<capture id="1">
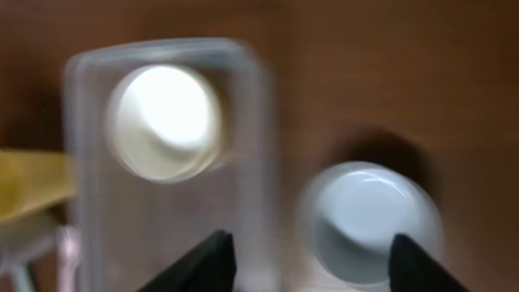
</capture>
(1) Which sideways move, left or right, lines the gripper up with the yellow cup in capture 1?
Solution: left
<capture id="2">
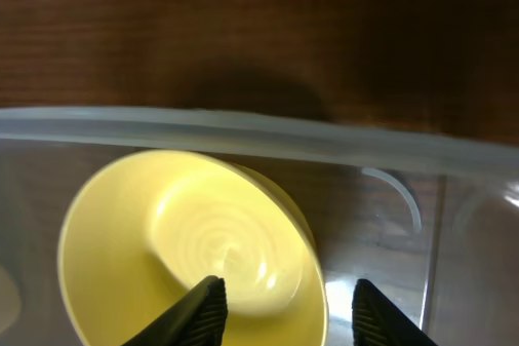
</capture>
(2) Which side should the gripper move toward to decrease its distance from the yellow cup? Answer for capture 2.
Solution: left
